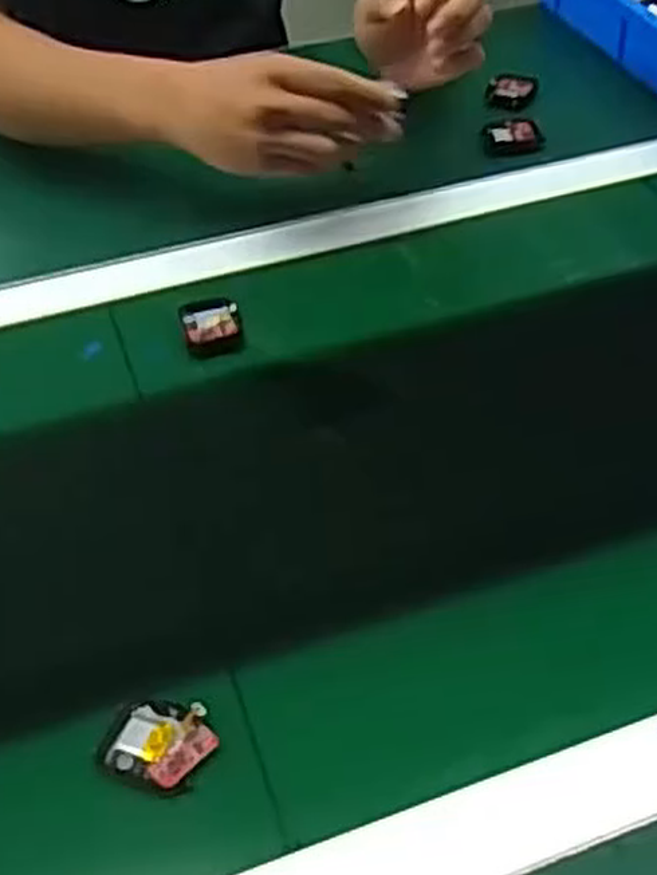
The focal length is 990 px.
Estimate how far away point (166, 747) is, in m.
0.432
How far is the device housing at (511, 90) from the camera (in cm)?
84.8
